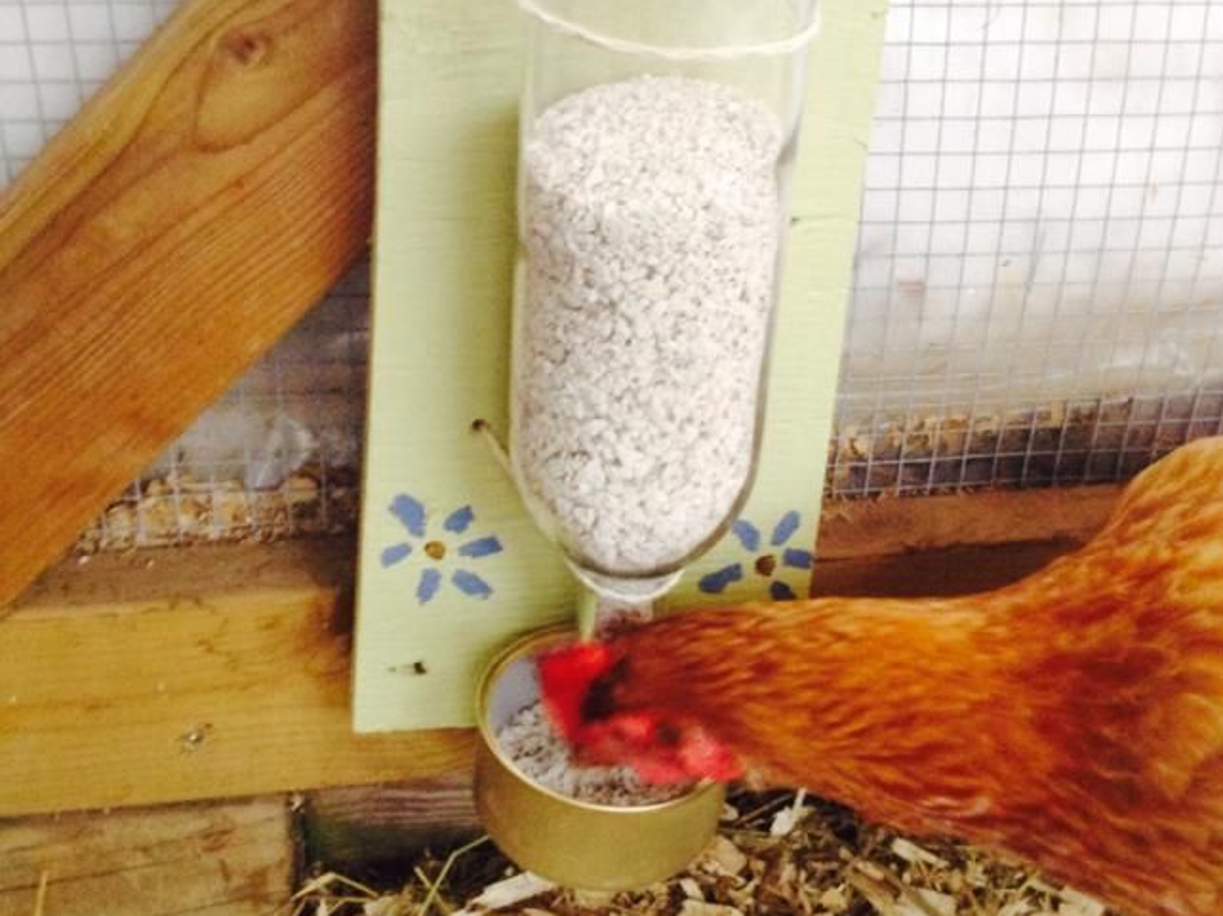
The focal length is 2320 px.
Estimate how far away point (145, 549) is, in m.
0.793
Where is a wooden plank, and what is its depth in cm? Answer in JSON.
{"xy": [484, 86], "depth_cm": 67.7}
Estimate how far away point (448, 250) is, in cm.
70.1
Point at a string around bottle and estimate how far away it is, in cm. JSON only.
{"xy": [633, 44], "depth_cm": 62.7}
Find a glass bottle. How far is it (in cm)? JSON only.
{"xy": [654, 183], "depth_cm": 61.9}
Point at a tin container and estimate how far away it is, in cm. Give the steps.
Location: (566, 817)
Edges: (477, 715), (663, 878)
Span in the image = √((663 - 477)² + (878 - 715)²) = 247 px
True span ≈ 8.0 cm
Depth = focal length × true span / span in the image = 2320 × 8.0 / 247 = 75.1 cm
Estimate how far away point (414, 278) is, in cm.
70.3
